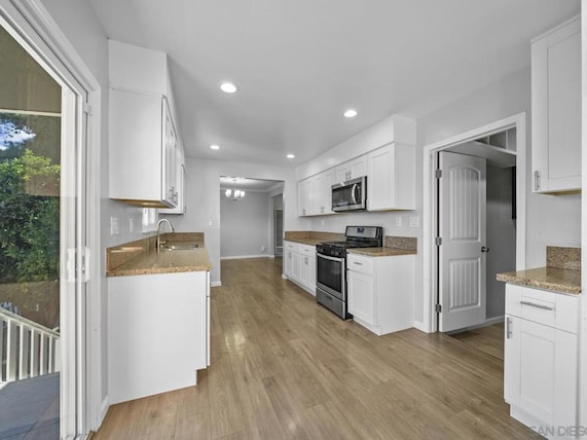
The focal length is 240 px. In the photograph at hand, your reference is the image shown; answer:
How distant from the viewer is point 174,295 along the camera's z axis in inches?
70.2

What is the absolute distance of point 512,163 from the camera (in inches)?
126

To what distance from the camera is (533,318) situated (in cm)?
135

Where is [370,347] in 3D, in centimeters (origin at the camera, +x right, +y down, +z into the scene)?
(77, 127, 241)

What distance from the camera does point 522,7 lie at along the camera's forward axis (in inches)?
54.3

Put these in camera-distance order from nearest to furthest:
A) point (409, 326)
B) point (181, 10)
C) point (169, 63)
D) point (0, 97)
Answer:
point (0, 97) → point (181, 10) → point (169, 63) → point (409, 326)

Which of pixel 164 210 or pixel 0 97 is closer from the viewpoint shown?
pixel 0 97

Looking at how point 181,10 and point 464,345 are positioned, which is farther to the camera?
point 464,345

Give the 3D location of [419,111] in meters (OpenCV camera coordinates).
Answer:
(1.42, -1.21, 2.70)

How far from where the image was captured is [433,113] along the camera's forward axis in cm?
270

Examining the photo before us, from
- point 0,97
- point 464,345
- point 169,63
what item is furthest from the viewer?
point 464,345

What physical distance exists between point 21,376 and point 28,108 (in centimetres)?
118

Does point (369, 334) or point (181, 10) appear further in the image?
point (369, 334)

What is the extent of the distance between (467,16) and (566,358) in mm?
1973

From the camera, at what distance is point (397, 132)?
283 cm

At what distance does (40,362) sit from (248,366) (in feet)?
4.41

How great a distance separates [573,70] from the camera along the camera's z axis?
4.73ft

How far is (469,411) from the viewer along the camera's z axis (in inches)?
61.2

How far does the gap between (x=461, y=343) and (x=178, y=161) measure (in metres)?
3.78

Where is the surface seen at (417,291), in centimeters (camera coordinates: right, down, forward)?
(149, 85, 287)

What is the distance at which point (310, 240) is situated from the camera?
534 centimetres

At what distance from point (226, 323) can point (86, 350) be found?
1.71 metres

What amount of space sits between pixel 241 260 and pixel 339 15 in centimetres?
746
